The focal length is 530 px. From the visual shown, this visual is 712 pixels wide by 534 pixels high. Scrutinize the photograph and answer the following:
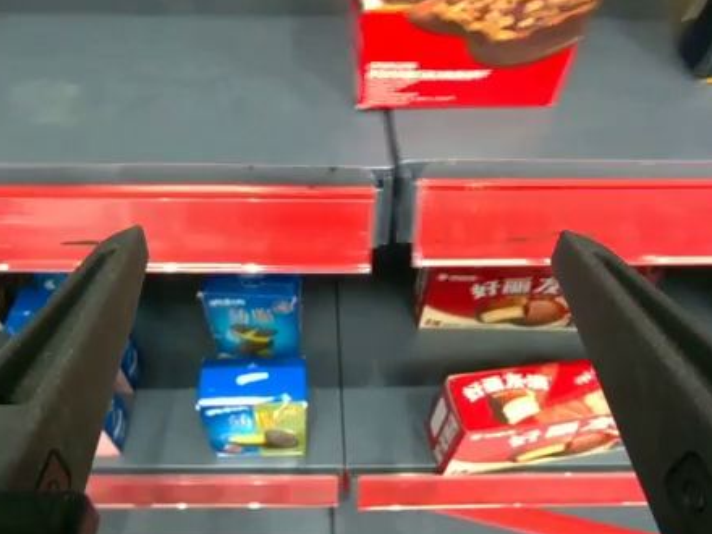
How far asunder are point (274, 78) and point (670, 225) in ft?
0.664

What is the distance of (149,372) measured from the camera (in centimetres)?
61.7

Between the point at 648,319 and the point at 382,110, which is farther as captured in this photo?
the point at 382,110

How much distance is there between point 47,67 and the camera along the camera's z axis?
0.274 metres

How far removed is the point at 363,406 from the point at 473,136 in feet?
1.452

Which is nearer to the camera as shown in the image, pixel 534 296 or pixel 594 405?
pixel 594 405

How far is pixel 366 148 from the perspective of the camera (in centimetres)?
23.9

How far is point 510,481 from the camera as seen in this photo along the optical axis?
0.585m

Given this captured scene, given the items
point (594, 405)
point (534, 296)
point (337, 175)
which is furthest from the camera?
point (534, 296)

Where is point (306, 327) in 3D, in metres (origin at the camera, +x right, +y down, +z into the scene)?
(-0.065, 0.078, 0.678)

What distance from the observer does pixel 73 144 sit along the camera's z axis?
0.232 meters

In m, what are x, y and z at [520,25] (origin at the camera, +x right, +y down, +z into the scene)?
(0.069, -0.102, 0.227)

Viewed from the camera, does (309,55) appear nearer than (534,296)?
Yes

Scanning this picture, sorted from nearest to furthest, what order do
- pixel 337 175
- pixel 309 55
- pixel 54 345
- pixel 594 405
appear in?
pixel 54 345 < pixel 337 175 < pixel 309 55 < pixel 594 405

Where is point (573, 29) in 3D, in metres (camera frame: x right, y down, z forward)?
(0.093, -0.102, 0.232)

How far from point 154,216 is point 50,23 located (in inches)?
6.96

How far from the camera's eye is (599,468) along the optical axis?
1.919ft

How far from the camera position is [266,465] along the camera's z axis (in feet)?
1.861

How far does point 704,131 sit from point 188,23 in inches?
11.05

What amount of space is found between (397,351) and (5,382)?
1.985ft

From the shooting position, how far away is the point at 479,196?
233 mm

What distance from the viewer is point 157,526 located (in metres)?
0.594

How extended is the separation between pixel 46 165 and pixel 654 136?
10.74 inches
